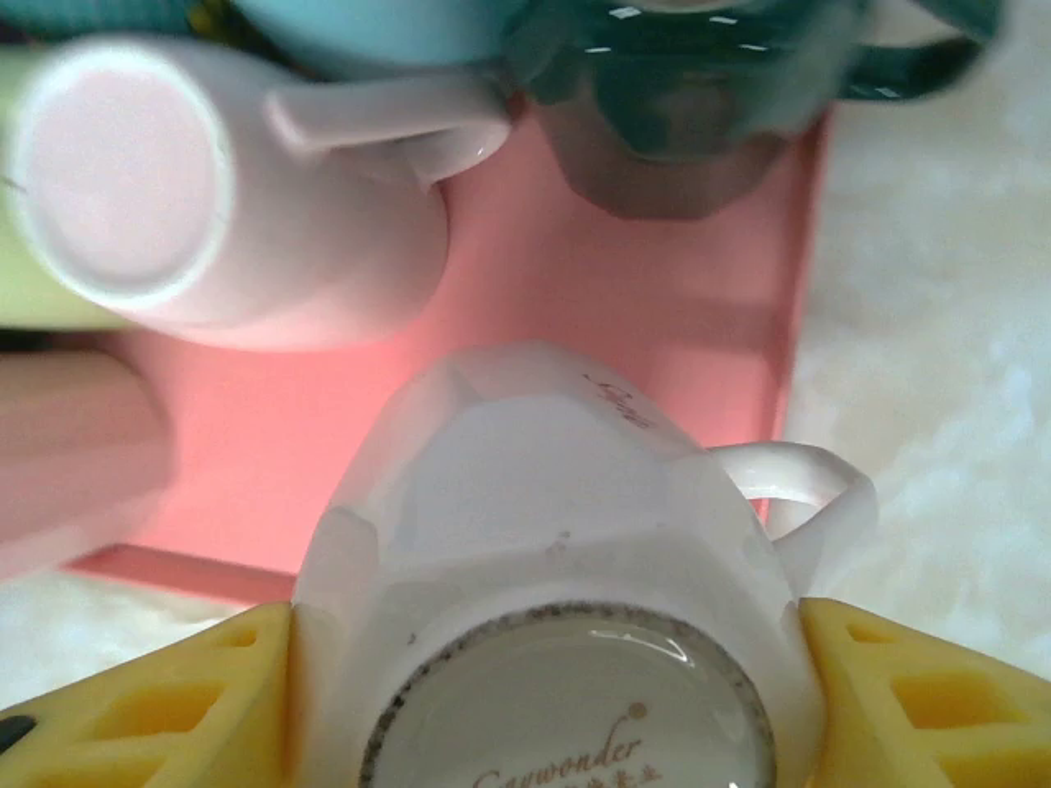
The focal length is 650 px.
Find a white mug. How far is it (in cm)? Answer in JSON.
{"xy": [546, 591], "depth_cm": 6.5}
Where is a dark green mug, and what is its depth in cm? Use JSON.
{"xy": [669, 102], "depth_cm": 11.5}
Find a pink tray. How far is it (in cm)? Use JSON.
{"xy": [687, 307], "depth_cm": 21.4}
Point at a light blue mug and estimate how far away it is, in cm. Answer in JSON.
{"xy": [345, 40], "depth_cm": 14.6}
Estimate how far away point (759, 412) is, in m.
0.214
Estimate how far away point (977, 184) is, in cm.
19.8
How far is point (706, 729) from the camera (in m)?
0.068
